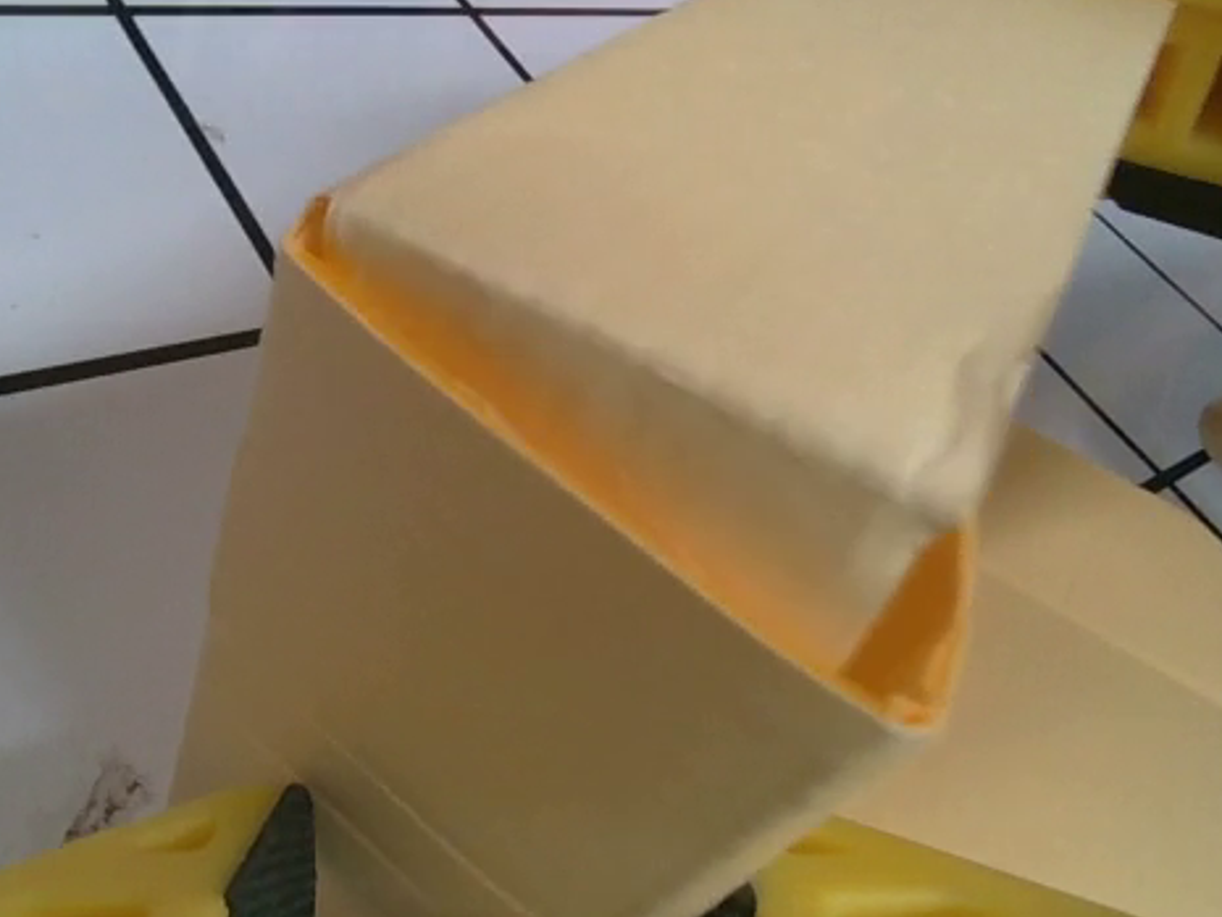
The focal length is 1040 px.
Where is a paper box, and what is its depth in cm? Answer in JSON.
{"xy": [645, 369], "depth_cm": 5.3}
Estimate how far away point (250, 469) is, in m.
0.073
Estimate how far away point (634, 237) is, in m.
0.061
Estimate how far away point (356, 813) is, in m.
0.086
